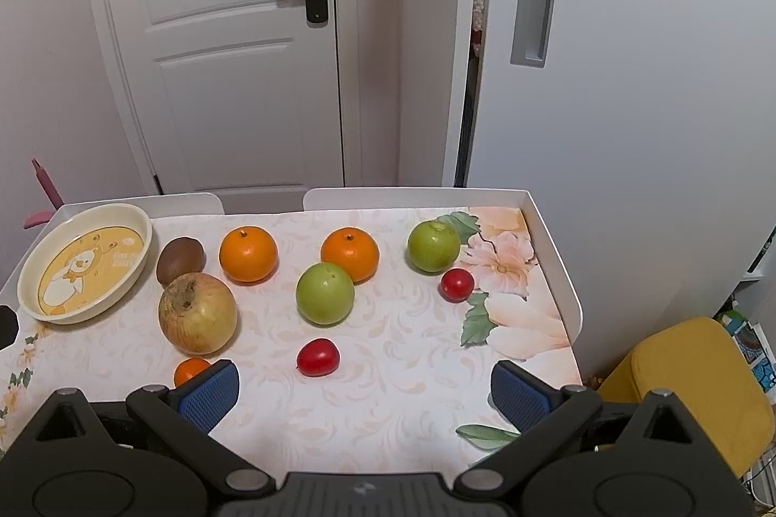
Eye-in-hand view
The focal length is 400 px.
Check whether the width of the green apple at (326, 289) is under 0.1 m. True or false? true
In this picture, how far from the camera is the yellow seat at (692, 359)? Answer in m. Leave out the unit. 0.663
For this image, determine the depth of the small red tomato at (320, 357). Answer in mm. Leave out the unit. 326
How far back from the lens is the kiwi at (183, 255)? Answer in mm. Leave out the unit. 403
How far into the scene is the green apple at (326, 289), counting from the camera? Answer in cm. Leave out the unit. 34.9
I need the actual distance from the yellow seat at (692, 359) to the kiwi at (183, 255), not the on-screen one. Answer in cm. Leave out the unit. 100.4
